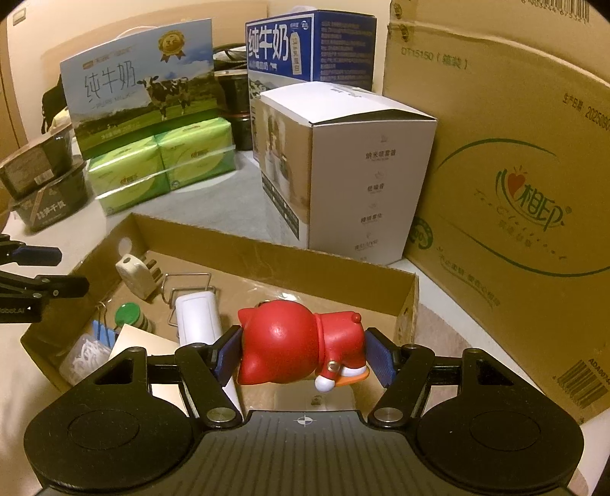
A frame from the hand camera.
Operator: Work out how far the spot at pixel <73, 326> is from the camera's viewpoint. In mm, please.
Robot: 237mm
Operator: Between the spot at pixel <376, 445> and the spot at pixel <296, 29>, how far is it (mm)?
Robot: 379mm
Operator: Say how far the spot at pixel <523, 268> is from the spot at pixel <73, 326>. In mm, please.
Robot: 461mm
Operator: Hey, which is nearer the camera, the spot at pixel <156, 215> or the spot at pixel <376, 445>?
Robot: the spot at pixel <376, 445>
Operator: From the camera, how far is the spot at pixel <445, 372> (mm)?
Robot: 81mm
Operator: For this image, is the camera closer to the spot at pixel <523, 268> or not, when compared with the spot at pixel <296, 29>? Write 1 for yes and 0 for no.
Robot: 1
